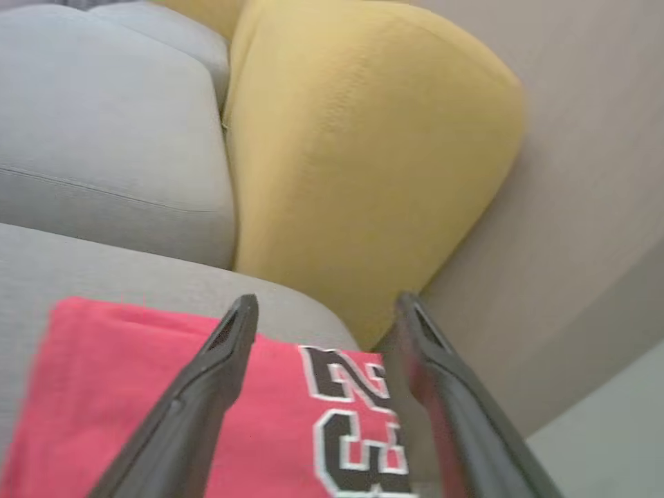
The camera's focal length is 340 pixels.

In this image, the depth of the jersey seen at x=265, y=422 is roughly seventeen centimetres.
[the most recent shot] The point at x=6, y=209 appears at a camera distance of thirty-seven centimetres.
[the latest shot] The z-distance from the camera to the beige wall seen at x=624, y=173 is thirty-nine centimetres.
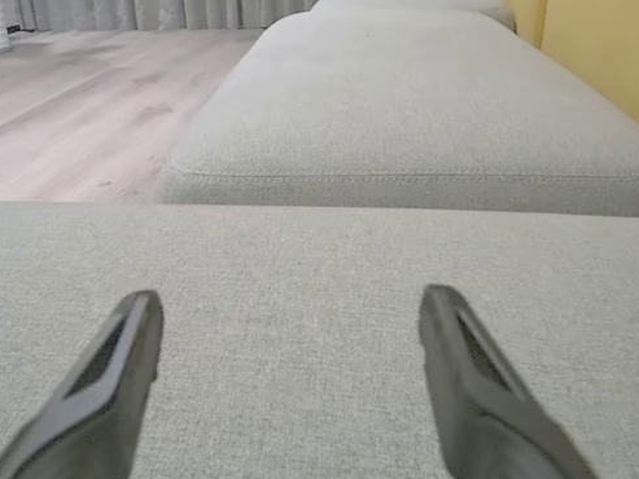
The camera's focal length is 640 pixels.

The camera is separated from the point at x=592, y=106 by seventy-six centimetres.
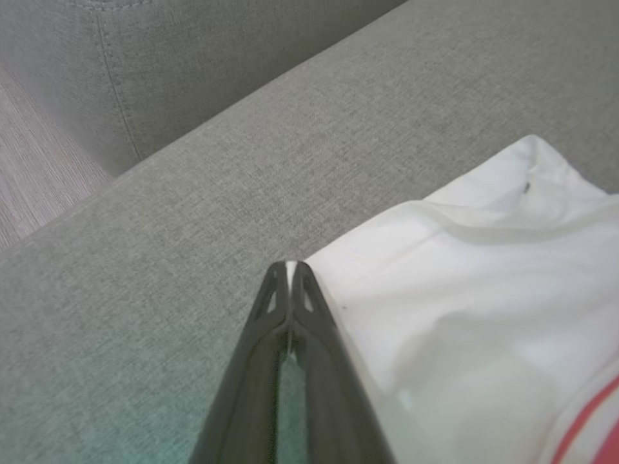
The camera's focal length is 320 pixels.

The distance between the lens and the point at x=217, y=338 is ten centimetres.
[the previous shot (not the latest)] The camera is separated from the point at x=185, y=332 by thirty centimetres.
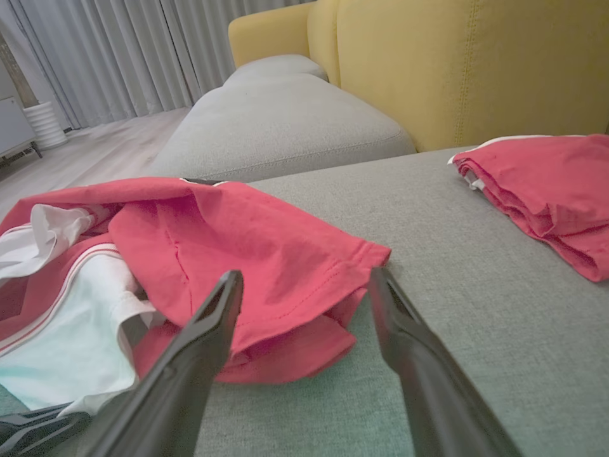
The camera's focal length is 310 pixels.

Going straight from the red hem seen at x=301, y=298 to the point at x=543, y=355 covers twelve centimetres.
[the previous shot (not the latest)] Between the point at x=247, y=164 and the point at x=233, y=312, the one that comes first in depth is the point at x=233, y=312.
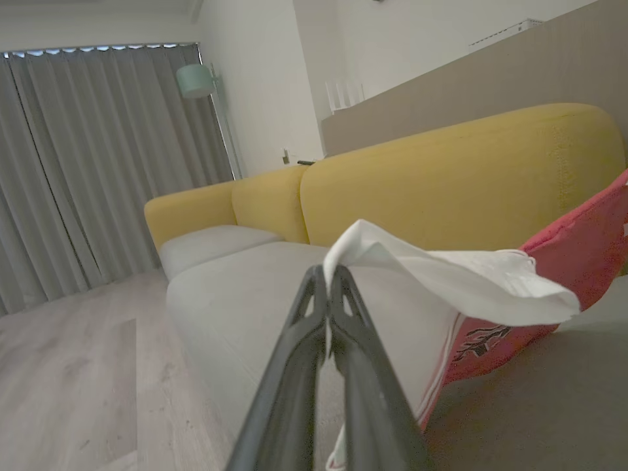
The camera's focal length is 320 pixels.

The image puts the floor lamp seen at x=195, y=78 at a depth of two hundred seventy-one centimetres.
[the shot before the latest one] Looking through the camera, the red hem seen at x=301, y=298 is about sixteen centimetres away.
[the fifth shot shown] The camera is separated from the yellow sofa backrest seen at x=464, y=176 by seventy-four centimetres.
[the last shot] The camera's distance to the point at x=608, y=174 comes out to sixty-two centimetres.
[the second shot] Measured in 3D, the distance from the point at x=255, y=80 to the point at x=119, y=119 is one hundred twenty-eight centimetres.
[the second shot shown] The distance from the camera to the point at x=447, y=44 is one hundred three centimetres.
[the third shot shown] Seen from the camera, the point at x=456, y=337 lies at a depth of ten centimetres.
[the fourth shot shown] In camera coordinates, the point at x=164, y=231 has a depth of twenty-one centimetres.
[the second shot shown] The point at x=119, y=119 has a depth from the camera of two hundred two centimetres.
